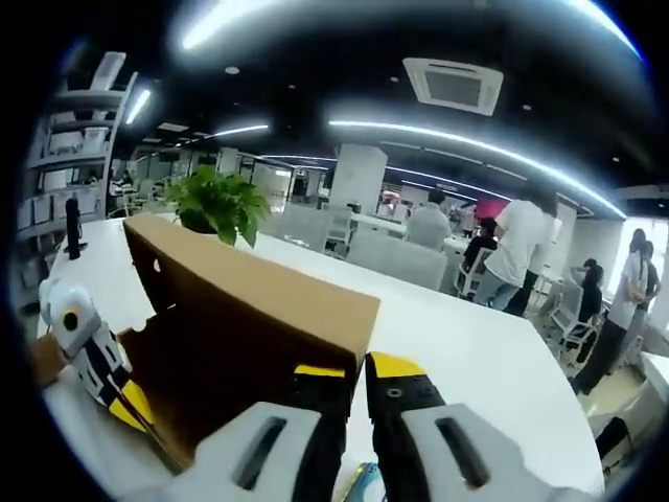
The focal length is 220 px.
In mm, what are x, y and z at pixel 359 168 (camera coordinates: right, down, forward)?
(231, -2034, 4888)

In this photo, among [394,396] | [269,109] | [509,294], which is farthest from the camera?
[269,109]

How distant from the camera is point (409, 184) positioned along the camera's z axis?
484.8cm

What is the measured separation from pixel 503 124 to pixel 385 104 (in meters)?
1.800

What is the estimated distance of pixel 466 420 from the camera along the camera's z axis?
0.155ft

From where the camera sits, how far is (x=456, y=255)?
288.0cm

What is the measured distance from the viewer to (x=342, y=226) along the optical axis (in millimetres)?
3086

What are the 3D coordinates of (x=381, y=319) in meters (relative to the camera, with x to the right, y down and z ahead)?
(0.086, 0.172, 0.577)

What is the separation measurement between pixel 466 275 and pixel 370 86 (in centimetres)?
279.3

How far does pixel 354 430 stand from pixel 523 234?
5.766ft

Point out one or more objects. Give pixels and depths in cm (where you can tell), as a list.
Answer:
- lid [240,303]
- potted plant [221,204]: 54.1 cm

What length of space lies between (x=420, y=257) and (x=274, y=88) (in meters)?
3.439

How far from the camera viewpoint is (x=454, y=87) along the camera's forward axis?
1.578 meters

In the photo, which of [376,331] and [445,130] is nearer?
[376,331]

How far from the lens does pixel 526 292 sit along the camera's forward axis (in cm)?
181.0

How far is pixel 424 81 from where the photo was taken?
1.645 meters

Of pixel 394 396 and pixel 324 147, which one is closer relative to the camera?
pixel 394 396

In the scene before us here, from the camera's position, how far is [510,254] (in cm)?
142.0
